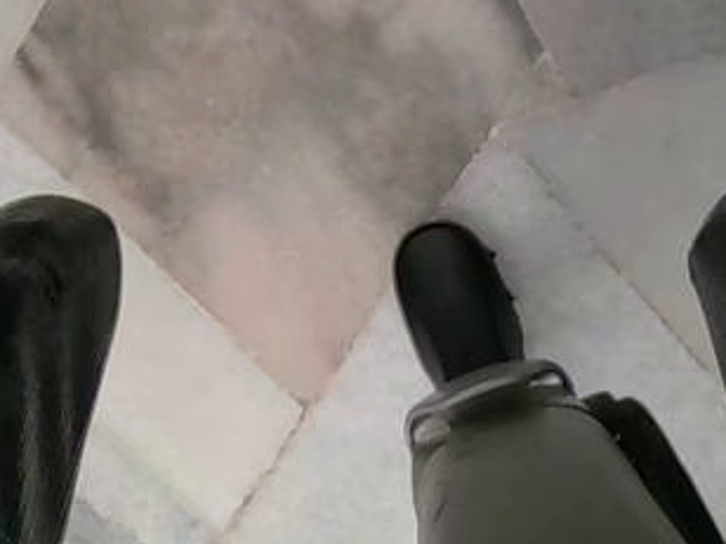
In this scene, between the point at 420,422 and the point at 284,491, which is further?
the point at 284,491

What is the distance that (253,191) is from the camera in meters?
0.658

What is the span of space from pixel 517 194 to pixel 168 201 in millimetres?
239

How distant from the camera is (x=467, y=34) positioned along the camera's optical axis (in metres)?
0.629

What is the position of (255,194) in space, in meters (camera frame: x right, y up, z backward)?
(-0.074, 0.054, -0.658)

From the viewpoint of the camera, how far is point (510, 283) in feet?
2.131

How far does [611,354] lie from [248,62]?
1.027 feet

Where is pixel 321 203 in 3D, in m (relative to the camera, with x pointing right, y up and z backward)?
(-0.028, 0.047, -0.655)

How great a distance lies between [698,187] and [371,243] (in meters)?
0.219

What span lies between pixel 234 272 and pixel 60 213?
0.577 meters

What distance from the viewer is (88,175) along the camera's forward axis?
2.195 feet

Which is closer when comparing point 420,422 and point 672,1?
point 420,422

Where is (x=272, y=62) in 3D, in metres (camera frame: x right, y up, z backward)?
(-0.062, 0.143, -0.644)

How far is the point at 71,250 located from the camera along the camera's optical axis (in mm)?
89

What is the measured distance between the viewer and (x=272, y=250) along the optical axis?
0.663 metres

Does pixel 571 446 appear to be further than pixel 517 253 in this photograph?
No

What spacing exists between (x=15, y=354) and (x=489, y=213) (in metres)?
0.585

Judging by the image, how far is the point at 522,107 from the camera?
633mm

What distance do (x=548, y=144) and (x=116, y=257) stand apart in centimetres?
55.9

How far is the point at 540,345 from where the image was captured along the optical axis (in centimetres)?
65.4

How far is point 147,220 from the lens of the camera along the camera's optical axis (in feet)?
2.195
